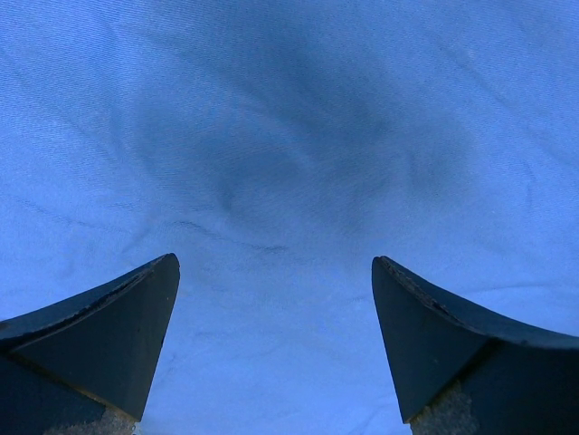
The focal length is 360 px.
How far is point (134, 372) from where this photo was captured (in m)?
0.107

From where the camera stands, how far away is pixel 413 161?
169mm

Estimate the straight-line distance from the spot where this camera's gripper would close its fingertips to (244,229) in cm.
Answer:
4.8

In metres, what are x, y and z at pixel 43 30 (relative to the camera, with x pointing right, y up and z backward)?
(-0.097, 0.076, -0.140)

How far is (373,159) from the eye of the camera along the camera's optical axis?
16.9 centimetres

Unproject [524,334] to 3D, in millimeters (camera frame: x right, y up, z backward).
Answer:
(47, -22, -69)

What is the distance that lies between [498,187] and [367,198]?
0.065 m

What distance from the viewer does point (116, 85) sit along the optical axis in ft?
0.495

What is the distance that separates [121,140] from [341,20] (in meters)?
0.110

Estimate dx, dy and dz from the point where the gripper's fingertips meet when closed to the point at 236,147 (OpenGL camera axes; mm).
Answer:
(-19, 52, -17)

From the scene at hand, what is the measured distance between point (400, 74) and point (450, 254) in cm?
10.5

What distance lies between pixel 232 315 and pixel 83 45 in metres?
0.165

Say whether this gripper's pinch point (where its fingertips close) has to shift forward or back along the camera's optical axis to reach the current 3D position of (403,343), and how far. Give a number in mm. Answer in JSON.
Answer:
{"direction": "back", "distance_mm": 39}

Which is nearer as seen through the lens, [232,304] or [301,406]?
[232,304]

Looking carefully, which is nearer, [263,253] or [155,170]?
[155,170]

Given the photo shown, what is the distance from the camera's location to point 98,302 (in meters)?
0.092

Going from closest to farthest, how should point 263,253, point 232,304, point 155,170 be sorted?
point 155,170 < point 263,253 < point 232,304

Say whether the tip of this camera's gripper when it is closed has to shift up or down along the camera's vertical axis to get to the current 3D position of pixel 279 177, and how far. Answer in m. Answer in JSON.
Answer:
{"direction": "up", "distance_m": 0.039}

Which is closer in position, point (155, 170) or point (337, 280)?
point (155, 170)

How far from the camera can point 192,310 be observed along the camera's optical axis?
22.7cm

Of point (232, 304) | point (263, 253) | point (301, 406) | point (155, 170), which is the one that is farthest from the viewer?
point (301, 406)

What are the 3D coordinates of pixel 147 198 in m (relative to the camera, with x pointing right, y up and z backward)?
(-0.072, 0.012, -0.182)

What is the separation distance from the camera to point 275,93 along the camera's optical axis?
15.2 cm

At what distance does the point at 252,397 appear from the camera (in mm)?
280

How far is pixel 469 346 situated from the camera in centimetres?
6.9

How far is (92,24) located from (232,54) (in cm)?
5.6

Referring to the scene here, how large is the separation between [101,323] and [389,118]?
0.442ft
